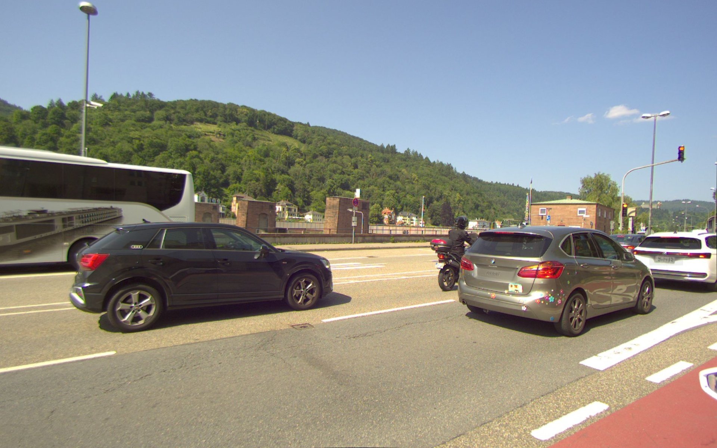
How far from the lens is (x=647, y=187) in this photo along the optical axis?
28.5m

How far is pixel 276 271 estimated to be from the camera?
248 inches

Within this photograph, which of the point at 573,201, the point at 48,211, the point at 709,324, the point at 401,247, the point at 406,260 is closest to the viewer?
the point at 709,324

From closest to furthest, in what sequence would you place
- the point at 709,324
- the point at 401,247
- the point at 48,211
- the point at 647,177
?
the point at 709,324
the point at 48,211
the point at 401,247
the point at 647,177

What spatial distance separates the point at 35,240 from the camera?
11.3 m

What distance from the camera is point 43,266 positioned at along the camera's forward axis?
12.3m

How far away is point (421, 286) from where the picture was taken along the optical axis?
9.02m

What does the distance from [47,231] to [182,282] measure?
30.5 ft

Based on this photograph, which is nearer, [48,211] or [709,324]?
[709,324]

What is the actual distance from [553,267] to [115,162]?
13599 mm

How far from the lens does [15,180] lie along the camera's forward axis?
10942 millimetres

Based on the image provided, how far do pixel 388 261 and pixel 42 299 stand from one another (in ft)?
36.5

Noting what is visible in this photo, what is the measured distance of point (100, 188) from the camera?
40.4ft

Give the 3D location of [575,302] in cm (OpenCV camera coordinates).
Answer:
(312, 107, 535)

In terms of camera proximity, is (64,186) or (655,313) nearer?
(655,313)

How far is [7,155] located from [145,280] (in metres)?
9.47

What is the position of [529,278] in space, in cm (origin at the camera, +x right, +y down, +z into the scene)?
(235, 70, 513)

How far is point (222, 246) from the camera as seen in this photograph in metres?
7.16

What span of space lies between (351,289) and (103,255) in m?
4.91

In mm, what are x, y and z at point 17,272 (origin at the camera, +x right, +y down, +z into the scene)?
(-10254, 1324, 10975)

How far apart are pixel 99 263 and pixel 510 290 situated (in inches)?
225

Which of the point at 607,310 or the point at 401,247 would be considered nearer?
the point at 607,310

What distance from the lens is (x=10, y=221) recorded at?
10.9 meters
